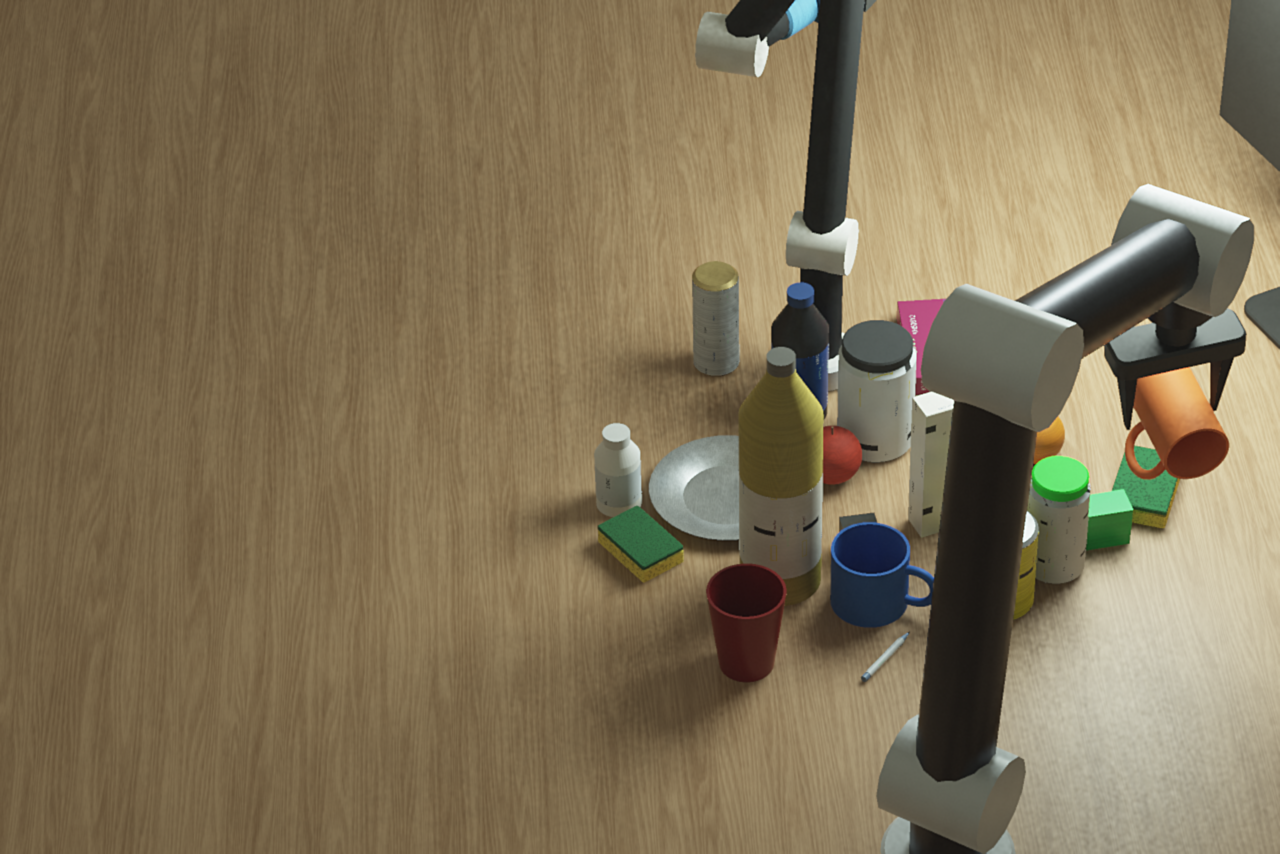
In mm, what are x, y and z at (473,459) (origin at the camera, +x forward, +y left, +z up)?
(3897, 187, -37)

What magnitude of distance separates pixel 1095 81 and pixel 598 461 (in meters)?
1.015

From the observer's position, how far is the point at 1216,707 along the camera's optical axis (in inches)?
140.80

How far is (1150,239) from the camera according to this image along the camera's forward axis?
3279mm

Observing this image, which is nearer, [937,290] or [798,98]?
[937,290]

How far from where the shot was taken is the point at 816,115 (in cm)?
379.4

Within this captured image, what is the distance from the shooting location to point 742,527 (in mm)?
3668

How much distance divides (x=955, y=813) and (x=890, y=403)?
665 mm

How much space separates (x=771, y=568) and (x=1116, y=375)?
45.0cm

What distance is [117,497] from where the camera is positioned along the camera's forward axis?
12.674ft

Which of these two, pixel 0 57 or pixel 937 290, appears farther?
pixel 0 57

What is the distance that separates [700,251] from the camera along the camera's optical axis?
13.692 feet

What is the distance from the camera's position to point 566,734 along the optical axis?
11.711 ft

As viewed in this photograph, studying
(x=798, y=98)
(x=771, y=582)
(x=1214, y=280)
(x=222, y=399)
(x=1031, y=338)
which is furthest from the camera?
(x=798, y=98)

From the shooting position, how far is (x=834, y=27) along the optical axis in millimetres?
3740

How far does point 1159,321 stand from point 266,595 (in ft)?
3.326

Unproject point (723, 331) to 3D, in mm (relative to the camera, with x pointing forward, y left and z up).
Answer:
(3948, -95, 109)
